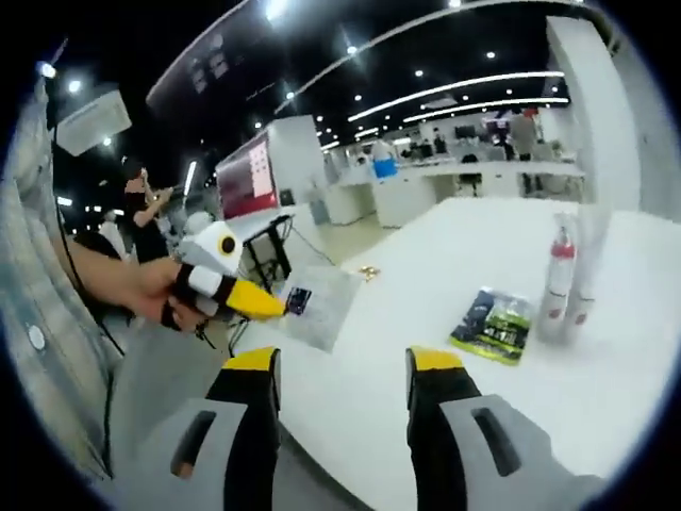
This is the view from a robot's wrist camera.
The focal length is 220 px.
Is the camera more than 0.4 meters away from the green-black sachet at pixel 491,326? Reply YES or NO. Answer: NO
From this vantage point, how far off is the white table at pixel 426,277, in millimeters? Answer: About 470 millimeters from the camera.
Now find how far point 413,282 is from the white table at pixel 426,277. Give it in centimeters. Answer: Estimated: 3.3 centimeters.
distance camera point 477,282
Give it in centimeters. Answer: Looks like 39.3 centimeters.
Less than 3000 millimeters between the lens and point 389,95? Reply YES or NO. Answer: NO
